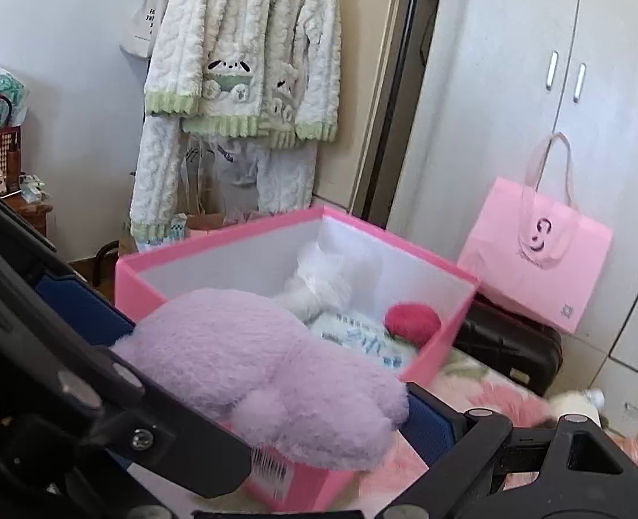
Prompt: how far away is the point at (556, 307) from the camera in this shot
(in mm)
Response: 846

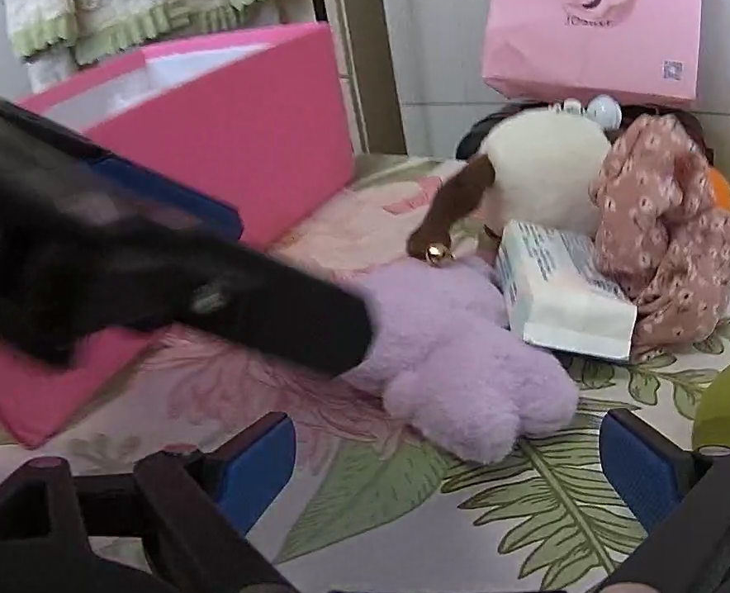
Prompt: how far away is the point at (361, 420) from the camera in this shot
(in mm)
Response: 226

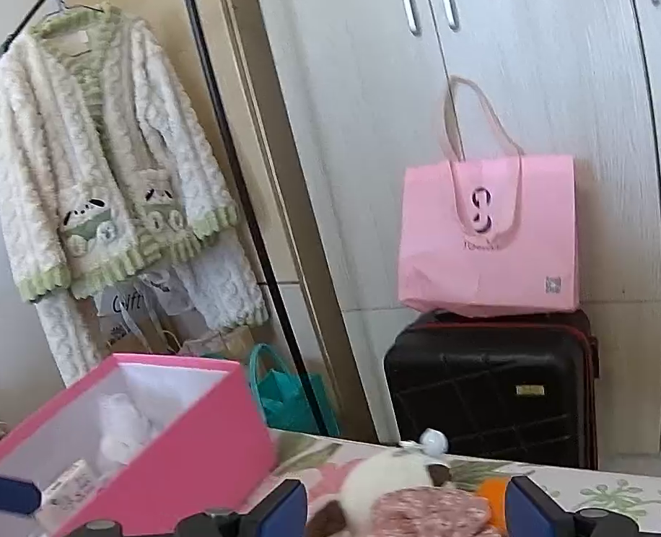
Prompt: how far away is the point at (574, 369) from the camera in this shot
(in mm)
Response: 778

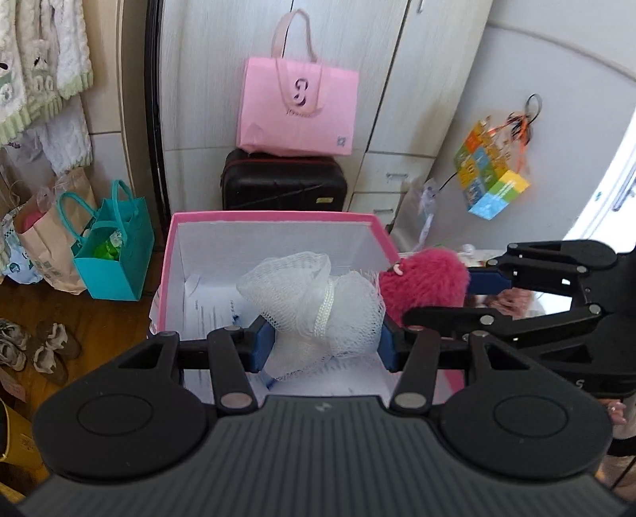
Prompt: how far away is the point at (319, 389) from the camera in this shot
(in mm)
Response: 265

